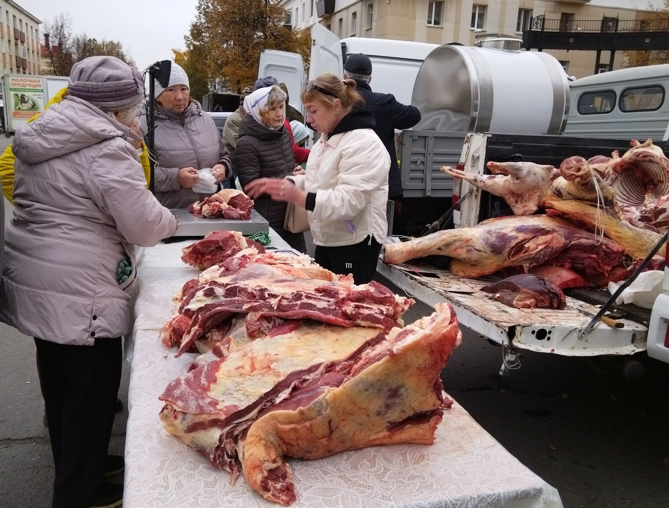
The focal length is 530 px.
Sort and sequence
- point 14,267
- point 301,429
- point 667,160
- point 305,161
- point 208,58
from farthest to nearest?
point 208,58 > point 305,161 > point 667,160 > point 14,267 > point 301,429

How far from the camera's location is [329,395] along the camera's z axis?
1.48 metres

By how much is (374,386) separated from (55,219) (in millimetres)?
1486

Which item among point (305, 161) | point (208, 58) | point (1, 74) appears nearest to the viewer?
point (305, 161)

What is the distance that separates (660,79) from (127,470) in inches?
298

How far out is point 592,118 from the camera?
7699 millimetres

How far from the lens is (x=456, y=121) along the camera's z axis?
7.36 m

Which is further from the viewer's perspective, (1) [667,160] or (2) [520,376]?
(2) [520,376]

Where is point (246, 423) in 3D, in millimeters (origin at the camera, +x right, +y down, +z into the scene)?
(-255, 491, 1529)

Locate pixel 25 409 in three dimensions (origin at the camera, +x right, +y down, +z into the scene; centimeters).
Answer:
(-215, 108, 368)

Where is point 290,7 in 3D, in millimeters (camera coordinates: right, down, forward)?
(-3596, -19968, 42750)

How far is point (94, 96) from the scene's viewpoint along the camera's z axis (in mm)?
2174

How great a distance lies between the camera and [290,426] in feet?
4.83

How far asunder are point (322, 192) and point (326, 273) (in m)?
0.70

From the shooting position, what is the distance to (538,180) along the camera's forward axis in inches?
148

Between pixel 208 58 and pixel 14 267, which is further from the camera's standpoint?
pixel 208 58

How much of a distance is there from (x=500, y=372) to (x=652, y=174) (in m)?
2.00

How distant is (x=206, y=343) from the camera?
6.74 feet

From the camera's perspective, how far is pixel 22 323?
213cm

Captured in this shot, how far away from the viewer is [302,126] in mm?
6832

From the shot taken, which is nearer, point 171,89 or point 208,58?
point 171,89

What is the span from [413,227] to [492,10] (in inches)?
1077

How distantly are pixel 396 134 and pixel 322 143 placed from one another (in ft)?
9.19
